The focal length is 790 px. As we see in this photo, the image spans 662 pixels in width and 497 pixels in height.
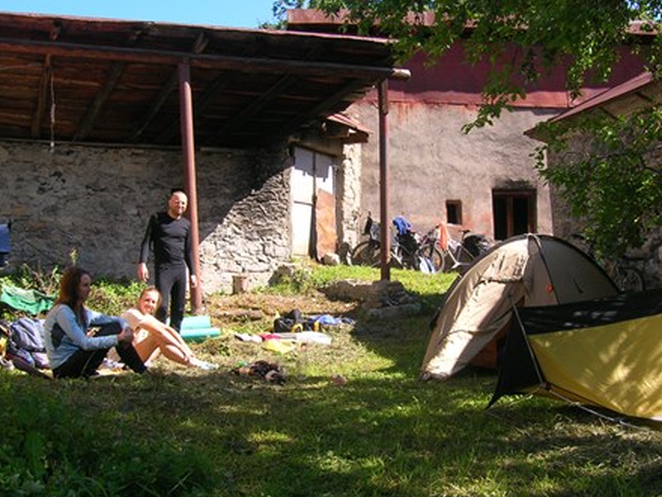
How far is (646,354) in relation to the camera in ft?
15.3

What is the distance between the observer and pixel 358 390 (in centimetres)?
571

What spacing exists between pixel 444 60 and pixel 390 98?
1.62 m

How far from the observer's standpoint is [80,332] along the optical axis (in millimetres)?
5590

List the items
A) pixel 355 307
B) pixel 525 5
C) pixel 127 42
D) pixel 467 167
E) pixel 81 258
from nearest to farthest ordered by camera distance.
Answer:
pixel 525 5, pixel 127 42, pixel 355 307, pixel 81 258, pixel 467 167

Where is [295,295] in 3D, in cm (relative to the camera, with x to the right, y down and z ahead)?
(-51, 69, 1147)

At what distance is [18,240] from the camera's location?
1203cm

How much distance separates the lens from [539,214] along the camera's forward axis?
57.0ft

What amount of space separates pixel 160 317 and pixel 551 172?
3.74m

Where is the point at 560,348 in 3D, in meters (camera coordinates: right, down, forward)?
(1.40, 0.61, 4.73)

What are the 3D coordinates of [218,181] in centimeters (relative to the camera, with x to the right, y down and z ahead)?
(-180, -108, 1282)

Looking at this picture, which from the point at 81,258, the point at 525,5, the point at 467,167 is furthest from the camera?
the point at 467,167

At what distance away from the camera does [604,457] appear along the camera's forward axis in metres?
3.84

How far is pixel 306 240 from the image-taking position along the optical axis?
45.9 ft

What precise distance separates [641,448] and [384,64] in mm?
6476

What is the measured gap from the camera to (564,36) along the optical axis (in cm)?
495

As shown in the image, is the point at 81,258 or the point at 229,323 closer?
the point at 229,323

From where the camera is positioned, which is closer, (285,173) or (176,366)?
(176,366)

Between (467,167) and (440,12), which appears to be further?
(467,167)

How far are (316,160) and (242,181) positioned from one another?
177 centimetres

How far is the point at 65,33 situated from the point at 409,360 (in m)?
4.85

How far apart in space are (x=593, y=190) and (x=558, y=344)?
216 centimetres

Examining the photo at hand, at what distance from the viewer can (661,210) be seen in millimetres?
6309
